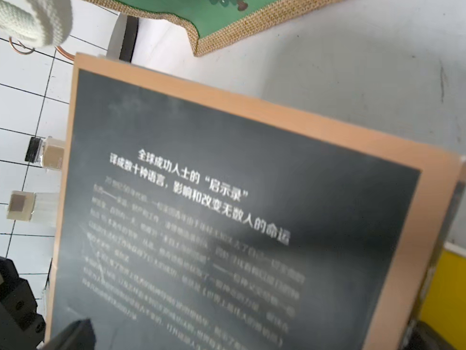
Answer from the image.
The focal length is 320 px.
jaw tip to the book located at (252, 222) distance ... 3.3 centimetres
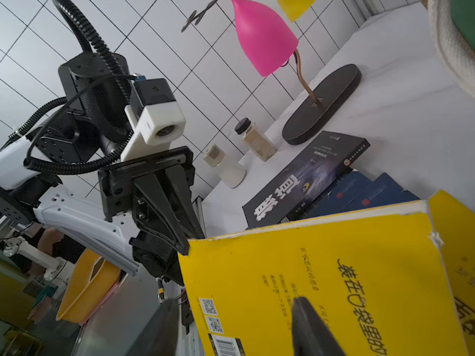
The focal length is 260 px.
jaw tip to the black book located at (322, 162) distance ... 33.6 centimetres
